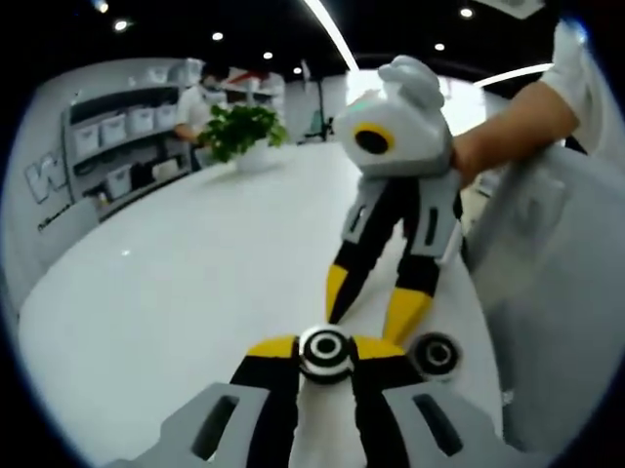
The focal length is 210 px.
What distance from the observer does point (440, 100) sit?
9.6 centimetres

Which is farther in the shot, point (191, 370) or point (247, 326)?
point (247, 326)

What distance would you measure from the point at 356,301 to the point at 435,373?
99mm

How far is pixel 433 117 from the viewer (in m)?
0.10

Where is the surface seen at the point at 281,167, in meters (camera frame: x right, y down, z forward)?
(-0.152, -0.292, 0.779)

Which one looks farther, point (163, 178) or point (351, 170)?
point (163, 178)

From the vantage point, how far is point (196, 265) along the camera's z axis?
0.24 m

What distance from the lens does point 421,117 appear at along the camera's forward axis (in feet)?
0.33

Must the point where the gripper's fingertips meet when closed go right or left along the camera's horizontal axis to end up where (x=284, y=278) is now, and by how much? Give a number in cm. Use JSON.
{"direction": "left", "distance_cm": 4.1}

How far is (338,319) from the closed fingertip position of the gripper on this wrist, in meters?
0.05

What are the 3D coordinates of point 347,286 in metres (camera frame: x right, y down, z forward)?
(0.021, 0.036, 0.159)

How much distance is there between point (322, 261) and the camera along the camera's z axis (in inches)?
9.43

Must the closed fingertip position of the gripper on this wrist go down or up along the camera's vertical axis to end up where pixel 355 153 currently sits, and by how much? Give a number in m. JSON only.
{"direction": "up", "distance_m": 0.122}

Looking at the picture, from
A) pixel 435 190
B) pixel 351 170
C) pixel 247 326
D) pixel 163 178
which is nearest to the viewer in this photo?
pixel 435 190

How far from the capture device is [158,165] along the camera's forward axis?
1.69 meters

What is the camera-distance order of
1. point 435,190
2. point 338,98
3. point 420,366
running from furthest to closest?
point 338,98 > point 435,190 > point 420,366

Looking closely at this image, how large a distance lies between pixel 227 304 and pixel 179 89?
2636 mm

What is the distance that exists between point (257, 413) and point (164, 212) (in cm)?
62.5

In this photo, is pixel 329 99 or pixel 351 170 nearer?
pixel 351 170

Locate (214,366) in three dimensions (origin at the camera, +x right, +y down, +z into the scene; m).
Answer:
(-0.083, 0.099, 0.126)

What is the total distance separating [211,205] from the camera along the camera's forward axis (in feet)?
1.50

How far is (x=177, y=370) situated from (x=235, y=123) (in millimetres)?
728

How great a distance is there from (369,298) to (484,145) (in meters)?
0.22

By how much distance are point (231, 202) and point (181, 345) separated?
377 mm

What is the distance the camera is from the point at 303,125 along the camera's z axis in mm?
4419

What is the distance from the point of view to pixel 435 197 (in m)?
0.12

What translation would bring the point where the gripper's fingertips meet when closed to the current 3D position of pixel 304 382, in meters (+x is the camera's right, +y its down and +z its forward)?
(-0.014, 0.039, 0.003)
